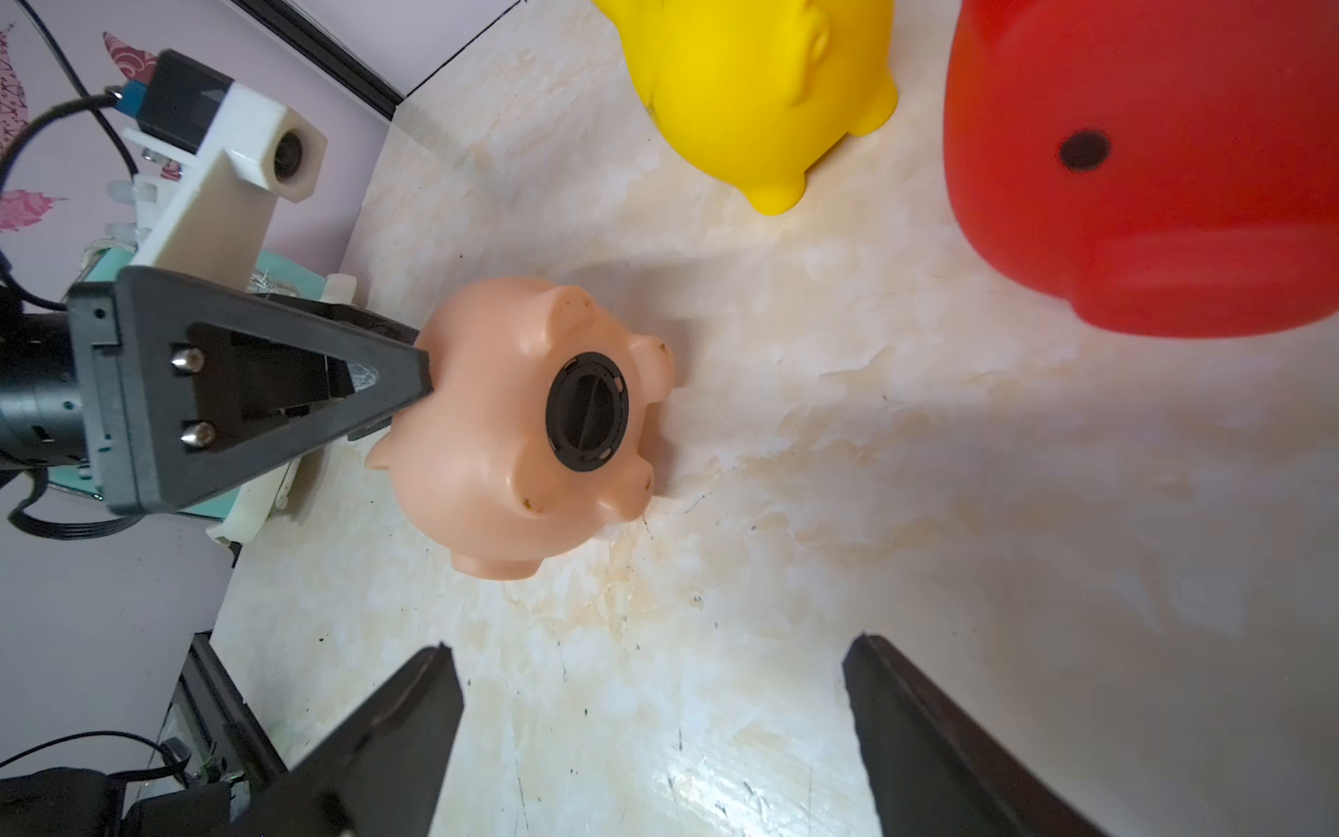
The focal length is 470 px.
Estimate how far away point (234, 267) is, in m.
0.20
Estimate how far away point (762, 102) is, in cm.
16.9
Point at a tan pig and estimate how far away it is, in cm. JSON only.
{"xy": [492, 450], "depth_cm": 16.0}
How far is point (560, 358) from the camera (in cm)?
17.2
